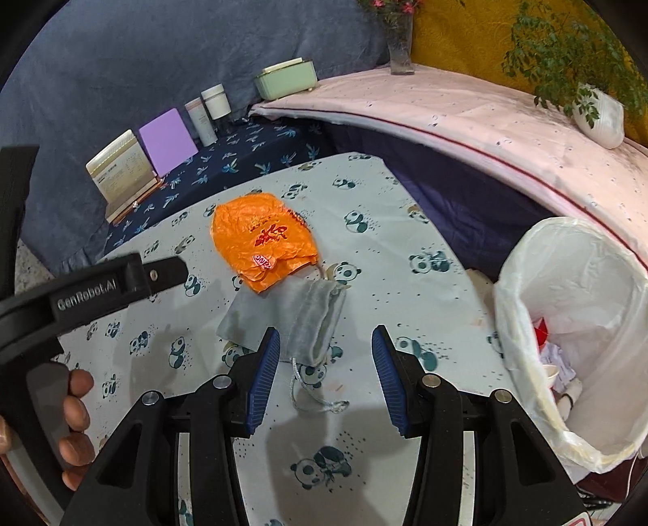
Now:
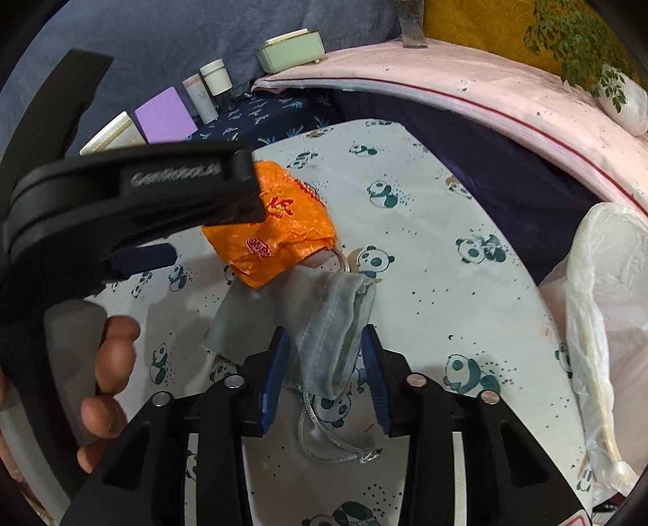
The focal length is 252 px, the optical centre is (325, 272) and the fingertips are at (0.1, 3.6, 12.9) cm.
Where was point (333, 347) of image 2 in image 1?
[314, 330]
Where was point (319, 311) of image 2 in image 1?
[304, 306]
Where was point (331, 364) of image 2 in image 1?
[312, 341]
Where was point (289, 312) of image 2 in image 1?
[283, 308]
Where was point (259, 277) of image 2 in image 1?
[262, 283]
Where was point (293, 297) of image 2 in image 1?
[286, 297]
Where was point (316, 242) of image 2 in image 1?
[303, 258]
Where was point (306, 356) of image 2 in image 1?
[295, 336]
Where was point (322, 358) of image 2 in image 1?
[307, 336]
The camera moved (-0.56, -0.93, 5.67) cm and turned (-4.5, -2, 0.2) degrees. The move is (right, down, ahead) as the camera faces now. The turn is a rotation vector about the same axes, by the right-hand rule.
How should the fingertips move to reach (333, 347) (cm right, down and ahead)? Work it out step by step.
Match in image 1: (314, 330)
Lens distortion: small
With the camera's turn undone = (314, 330) rotated by (4.5, 2, -0.2) degrees = (323, 309)
Parallax in y = 309 - 347 = -38 px
Pixels from centre = 309 - 272 = 37 px
Depth = (focal length * move down - pixels from centre * move ahead) / parallax = (252 * (-0.93) - 37 * 5.67) / (-38) = (-234.36 - 209.79) / (-38) = -444.15 / (-38) = 11.7 cm
Right of the camera = (x - centre x) * depth / focal length = (333 - 325) * 11.7 / 252 = 0.4 cm
Down from the camera = (y - centre y) * depth / focal length = (347 - 272) * 11.7 / 252 = 3.5 cm
Offset = (right, down, depth) - fingertips = (0.4, 3.5, 11.7) - (0.1, 3.6, 12.9) = (0.3, -0.1, -1.2) cm
Would closing now pinch that exact spot? yes
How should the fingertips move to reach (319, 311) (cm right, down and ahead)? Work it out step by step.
Match in image 1: (304, 306)
Lens distortion: small
With the camera's turn undone = (304, 306) rotated by (4.5, 2, -0.2) degrees = (313, 286)
Parallax in y = 286 - 311 = -25 px
Pixels from centre = 286 - 272 = 14 px
Depth = (focal length * move down - pixels from centre * move ahead) / parallax = (252 * (-0.93) - 14 * 5.67) / (-25) = (-234.36 - 79.38) / (-25) = -313.74 / (-25) = 12.5 cm
Right of the camera = (x - centre x) * depth / focal length = (319 - 325) * 12.5 / 252 = -0.3 cm
Down from the camera = (y - centre y) * depth / focal length = (311 - 272) * 12.5 / 252 = 1.9 cm
Offset = (right, down, depth) - fingertips = (-0.3, 1.9, 12.5) - (0.1, 3.6, 12.9) = (-0.4, -1.7, -0.4) cm
Would closing now pinch that exact spot? maybe
